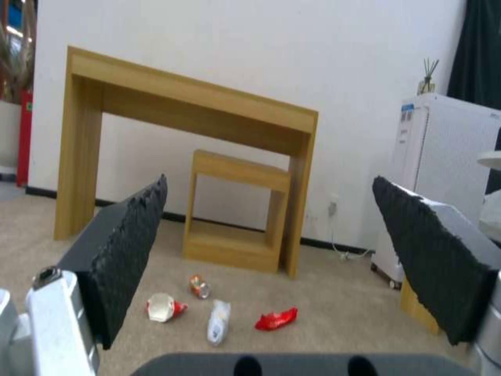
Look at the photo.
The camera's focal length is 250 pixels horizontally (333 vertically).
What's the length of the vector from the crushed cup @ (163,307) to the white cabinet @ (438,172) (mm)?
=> approximately 1745 mm
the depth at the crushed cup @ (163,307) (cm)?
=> approximately 97.2 cm
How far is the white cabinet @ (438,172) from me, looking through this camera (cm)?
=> approximately 163.2 cm
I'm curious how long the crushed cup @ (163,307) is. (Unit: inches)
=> approximately 4.6 in
